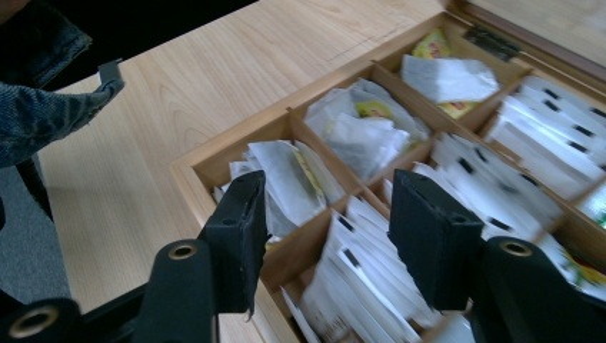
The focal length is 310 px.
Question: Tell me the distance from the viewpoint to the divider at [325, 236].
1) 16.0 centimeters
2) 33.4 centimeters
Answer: 1) 16.0 centimeters

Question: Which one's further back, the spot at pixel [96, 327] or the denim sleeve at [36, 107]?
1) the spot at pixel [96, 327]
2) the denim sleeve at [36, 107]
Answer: 2) the denim sleeve at [36, 107]

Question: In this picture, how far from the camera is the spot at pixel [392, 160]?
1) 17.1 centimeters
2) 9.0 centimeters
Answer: 1) 17.1 centimeters

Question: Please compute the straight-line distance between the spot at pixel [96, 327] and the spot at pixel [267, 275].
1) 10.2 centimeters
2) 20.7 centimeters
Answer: 1) 10.2 centimeters

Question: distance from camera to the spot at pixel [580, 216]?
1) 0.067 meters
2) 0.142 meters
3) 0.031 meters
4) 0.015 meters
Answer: 2) 0.142 meters

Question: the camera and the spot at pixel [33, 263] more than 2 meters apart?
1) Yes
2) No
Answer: 2) No

